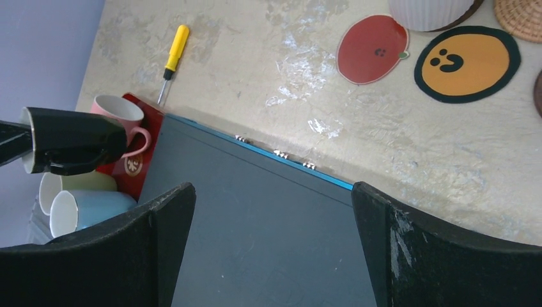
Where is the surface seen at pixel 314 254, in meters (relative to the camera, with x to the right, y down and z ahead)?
(0.041, 0.104, 0.301)

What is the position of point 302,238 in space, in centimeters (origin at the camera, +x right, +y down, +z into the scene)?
(2.9, 8.9, 31.0)

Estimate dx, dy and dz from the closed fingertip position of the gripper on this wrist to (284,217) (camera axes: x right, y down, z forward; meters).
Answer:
(0.011, 0.053, 0.173)

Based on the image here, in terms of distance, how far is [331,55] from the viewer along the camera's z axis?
361 millimetres

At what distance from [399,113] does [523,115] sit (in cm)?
11.0

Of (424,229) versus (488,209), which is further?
(488,209)

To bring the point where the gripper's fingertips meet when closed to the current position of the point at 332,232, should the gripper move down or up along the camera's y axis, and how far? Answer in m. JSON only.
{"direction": "down", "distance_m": 0.064}

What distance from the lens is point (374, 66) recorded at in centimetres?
33.2

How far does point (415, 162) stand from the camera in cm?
30.2

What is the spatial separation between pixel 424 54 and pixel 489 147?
0.393 ft

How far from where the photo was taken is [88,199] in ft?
1.41

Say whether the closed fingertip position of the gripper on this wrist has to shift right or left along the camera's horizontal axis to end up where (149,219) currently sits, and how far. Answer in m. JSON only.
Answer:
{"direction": "left", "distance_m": 0.042}

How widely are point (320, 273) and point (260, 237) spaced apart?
8.2 centimetres

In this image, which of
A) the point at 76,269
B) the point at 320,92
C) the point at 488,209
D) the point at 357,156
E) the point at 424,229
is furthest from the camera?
the point at 320,92

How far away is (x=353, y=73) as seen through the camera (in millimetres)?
344

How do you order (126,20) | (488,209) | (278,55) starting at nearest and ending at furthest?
(488,209)
(278,55)
(126,20)

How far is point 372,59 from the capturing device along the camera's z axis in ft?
1.09

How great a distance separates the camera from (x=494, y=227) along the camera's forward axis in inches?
10.36

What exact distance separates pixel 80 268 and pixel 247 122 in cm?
36.1

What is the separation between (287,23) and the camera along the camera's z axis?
1.305 feet

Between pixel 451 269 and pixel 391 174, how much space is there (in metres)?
0.26

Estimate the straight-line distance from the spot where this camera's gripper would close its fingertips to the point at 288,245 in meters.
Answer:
0.19

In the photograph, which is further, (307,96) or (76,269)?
(307,96)

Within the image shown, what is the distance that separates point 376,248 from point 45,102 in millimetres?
807

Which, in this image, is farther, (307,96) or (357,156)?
(307,96)

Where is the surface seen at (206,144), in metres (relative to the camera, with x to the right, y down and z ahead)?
(-0.099, -0.019, 0.393)

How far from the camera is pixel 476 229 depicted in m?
0.27
